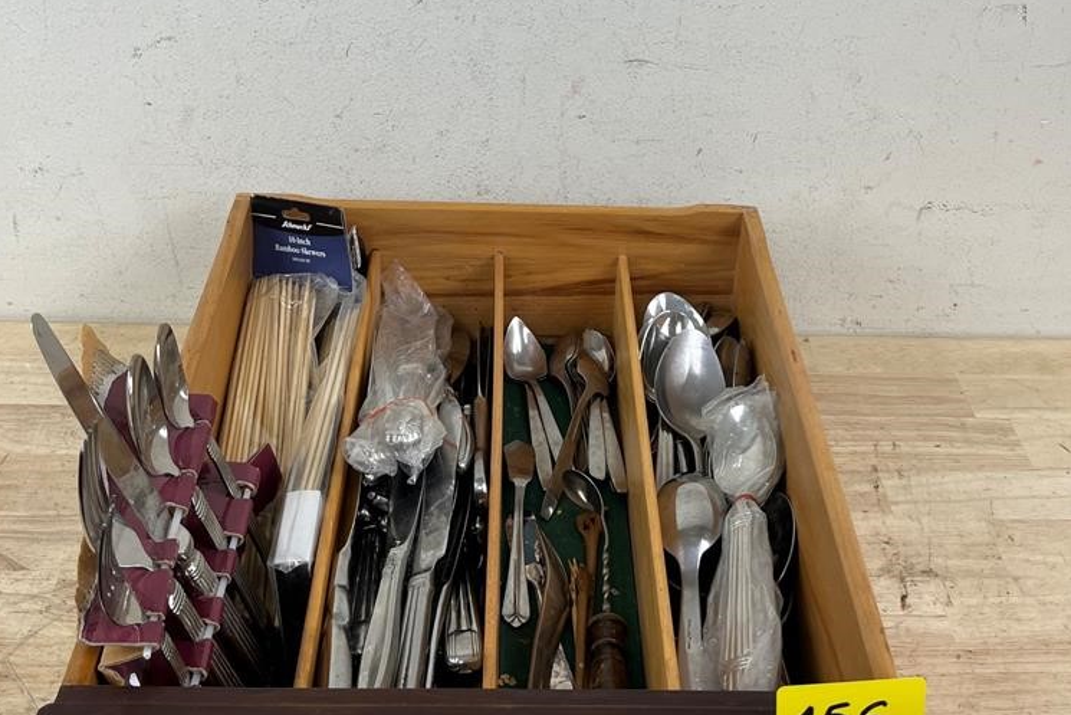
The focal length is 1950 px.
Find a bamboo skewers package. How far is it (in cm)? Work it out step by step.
Position in the image: (315, 442)
Endpoints: (286, 567), (355, 291)
Size in the image = √((355 - 286)² + (567 - 291)²) = 284 px
Real size ≈ 17.3 cm
Depth = focal length × real size / size in the image = 1950 × 17.3 / 284 = 118.8 cm
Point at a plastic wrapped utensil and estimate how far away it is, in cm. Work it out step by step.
Position in the image: (746, 541)
Endpoints: (746, 386), (746, 688)
Size in the image = 688 - 386 = 302 px
Real size ≈ 17.9 cm
Depth = focal length × real size / size in the image = 1950 × 17.9 / 302 = 115.6 cm
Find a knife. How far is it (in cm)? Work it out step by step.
Position in the image: (104, 433)
Endpoints: (32, 314), (168, 537)
Size in the image = √((168 - 32)² + (537 - 314)²) = 261 px
Real size ≈ 12.8 cm
Depth = focal length × real size / size in the image = 1950 × 12.8 / 261 = 95.6 cm
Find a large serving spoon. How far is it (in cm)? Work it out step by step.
Position in the image: (689, 551)
Endpoints: (690, 475), (690, 689)
Size in the image = 689 - 475 = 214 px
Real size ≈ 13.1 cm
Depth = focal length × real size / size in the image = 1950 × 13.1 / 214 = 119.4 cm
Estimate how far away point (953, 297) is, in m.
1.466
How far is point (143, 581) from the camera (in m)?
0.945
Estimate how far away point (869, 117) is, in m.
1.372
